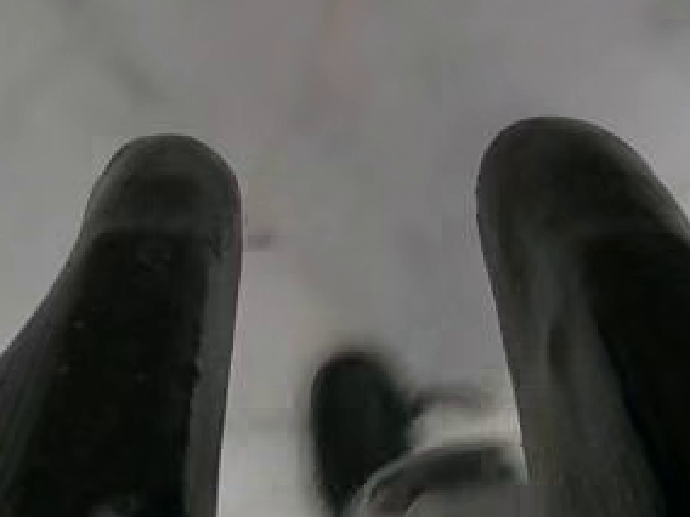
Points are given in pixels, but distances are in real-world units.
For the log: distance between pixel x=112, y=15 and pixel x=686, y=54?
38.7 centimetres
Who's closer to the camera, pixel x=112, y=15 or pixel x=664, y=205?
pixel x=664, y=205
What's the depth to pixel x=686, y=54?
66.2 centimetres
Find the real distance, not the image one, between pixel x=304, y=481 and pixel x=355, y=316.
11.2 centimetres
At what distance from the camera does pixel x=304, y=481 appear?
66.2 centimetres
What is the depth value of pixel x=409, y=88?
64.6 centimetres
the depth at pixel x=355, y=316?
65.6 centimetres
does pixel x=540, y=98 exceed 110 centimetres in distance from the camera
no
